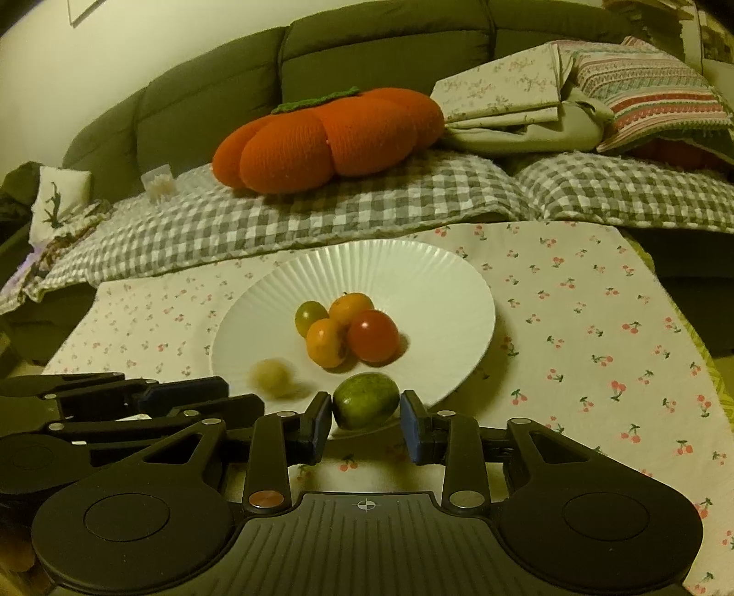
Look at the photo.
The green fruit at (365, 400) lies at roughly 134 millimeters from the camera.
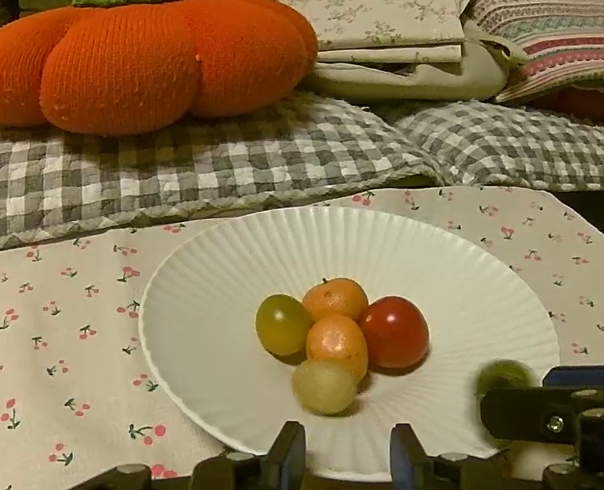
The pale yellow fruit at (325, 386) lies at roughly 209 millimeters from the camera.
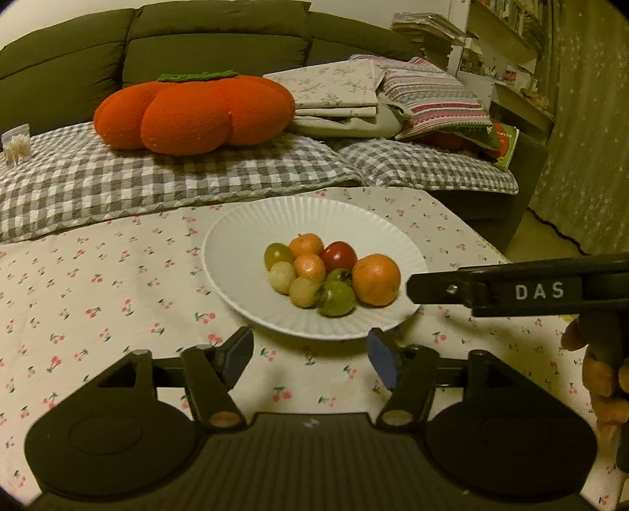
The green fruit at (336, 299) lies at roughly 219 millimeters from the camera.
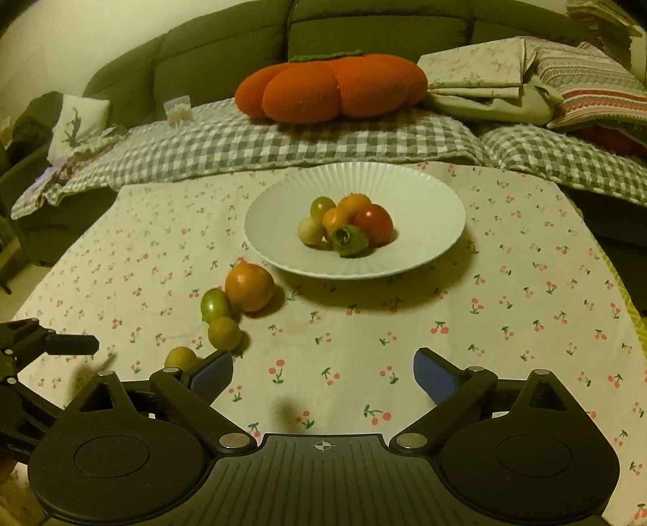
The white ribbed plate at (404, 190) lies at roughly 319 millimeters from the camera.
